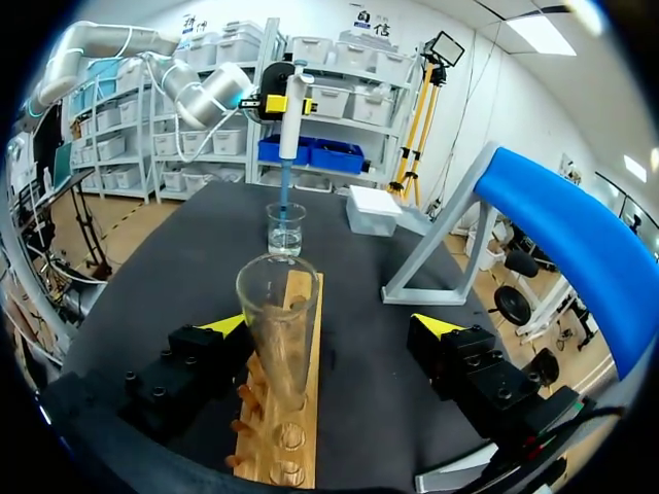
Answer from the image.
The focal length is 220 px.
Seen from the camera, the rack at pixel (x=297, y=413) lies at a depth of 11.1 cm.
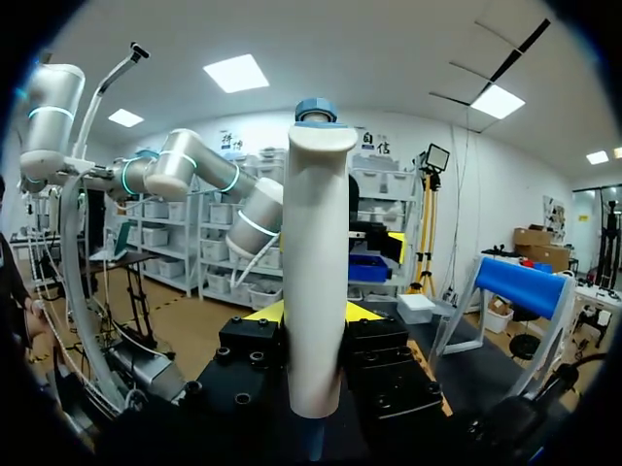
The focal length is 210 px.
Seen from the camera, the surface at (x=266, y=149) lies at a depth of 202.5 cm.
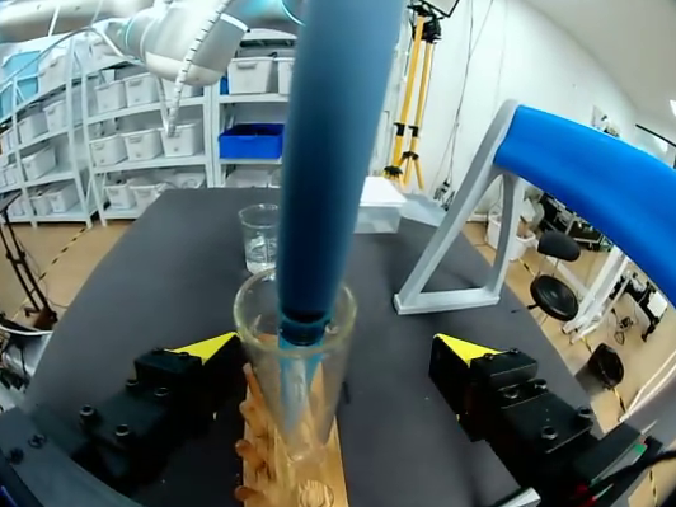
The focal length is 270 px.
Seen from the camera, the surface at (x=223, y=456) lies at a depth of 16.0 cm.
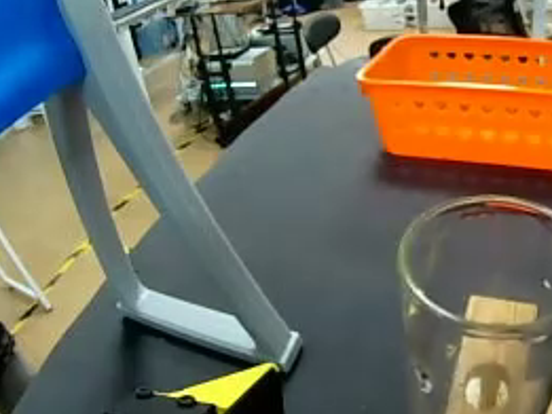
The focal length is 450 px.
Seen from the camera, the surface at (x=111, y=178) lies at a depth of 245.5 cm.
